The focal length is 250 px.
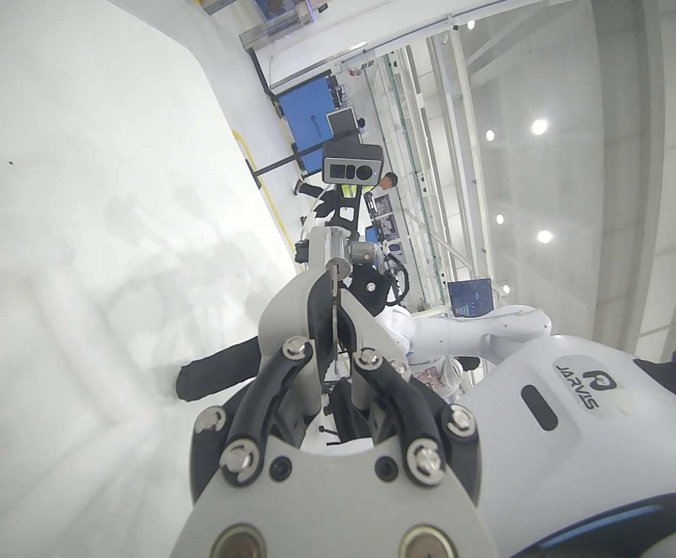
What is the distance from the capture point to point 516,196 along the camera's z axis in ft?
12.126

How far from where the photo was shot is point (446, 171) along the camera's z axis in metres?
4.410

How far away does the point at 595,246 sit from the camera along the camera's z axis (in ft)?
9.493

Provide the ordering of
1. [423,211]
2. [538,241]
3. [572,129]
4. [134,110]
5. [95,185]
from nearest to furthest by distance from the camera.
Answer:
[95,185] < [134,110] < [572,129] < [538,241] < [423,211]

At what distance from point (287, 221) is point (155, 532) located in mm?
3071

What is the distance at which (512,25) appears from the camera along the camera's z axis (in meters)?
2.697

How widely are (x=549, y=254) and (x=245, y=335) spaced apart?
4.596 meters

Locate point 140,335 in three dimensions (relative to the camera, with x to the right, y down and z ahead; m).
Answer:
(-0.194, 0.050, 0.252)

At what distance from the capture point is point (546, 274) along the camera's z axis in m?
3.704

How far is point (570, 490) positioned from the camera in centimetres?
24.2

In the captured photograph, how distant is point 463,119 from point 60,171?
4.850 meters

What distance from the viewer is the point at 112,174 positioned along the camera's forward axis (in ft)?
0.883

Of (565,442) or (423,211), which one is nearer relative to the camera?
(565,442)

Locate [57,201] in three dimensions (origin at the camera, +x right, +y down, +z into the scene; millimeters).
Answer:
(-243, -77, 208)

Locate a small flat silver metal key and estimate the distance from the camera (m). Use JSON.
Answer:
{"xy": [334, 312], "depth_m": 0.125}

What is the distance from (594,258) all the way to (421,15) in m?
3.638

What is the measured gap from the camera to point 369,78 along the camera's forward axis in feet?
12.698

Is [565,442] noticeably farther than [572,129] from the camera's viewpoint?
No

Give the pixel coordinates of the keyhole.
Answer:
(336, 266)
